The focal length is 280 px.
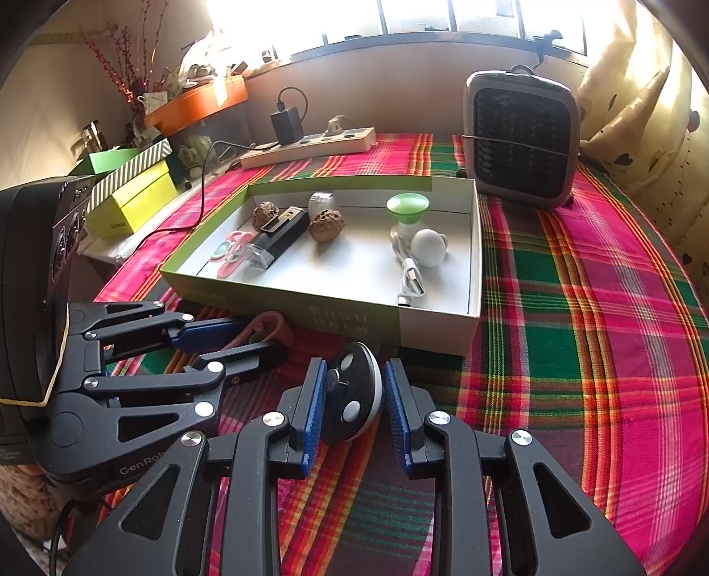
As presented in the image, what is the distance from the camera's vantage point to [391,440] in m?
0.114

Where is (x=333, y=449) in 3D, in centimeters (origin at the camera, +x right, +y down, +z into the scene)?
(-1.0, 7.7, 11.5)

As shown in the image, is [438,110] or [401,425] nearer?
[401,425]

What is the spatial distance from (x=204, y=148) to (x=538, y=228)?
65.3 centimetres

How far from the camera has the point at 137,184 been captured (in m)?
0.382

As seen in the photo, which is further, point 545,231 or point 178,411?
point 545,231

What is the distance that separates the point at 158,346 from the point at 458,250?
0.694 feet

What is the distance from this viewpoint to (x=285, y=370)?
0.151 meters

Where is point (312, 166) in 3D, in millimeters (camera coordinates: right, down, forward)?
(-65, -188, 392)

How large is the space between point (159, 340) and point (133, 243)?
14.70 inches

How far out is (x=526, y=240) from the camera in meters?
0.195

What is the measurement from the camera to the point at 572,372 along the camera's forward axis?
0.371 feet

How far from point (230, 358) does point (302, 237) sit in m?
0.143

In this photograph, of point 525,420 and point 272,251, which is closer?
point 525,420

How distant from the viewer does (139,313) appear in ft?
0.420

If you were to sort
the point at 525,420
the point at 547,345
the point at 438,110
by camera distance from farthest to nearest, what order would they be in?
the point at 438,110 > the point at 547,345 > the point at 525,420

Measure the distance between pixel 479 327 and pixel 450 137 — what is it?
1.349ft

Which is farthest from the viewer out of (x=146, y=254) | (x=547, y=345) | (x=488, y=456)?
(x=146, y=254)

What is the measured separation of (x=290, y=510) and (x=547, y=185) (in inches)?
12.12

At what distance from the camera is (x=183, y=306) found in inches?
8.17

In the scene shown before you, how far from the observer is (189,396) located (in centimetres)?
9.4

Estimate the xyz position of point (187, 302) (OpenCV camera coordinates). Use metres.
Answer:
(-0.148, 0.011, 0.211)

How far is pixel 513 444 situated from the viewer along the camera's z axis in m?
0.060
